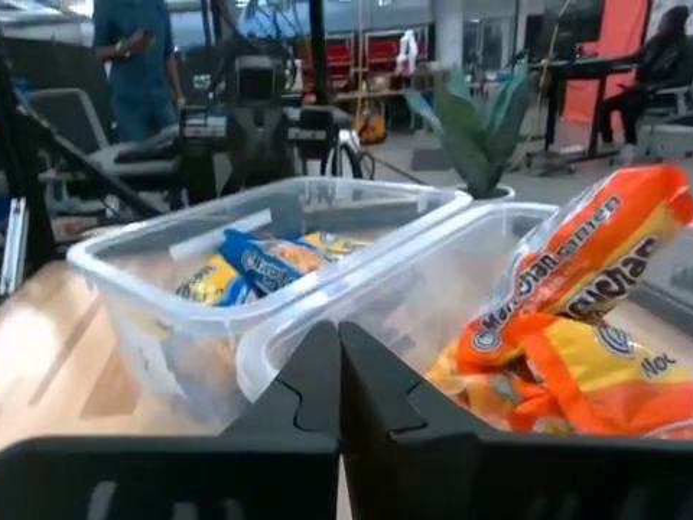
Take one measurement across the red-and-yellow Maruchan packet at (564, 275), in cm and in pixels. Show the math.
True size ≈ 12.9 cm
Edges: (460, 367), (682, 172)
Size in pixels = √((682 − 460)² + (367 − 172)²) = 295 px
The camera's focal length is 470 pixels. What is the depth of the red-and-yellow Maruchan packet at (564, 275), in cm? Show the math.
Distance = focal length × true size / size in pixels = 470 × 12.9 / 295 = 20.6 cm
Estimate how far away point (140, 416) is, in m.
0.382
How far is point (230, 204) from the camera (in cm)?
40.9
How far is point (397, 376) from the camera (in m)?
0.076
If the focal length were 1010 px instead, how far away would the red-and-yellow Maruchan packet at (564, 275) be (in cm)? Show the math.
Distance = focal length × true size / size in pixels = 1010 × 12.9 / 295 = 44.2 cm
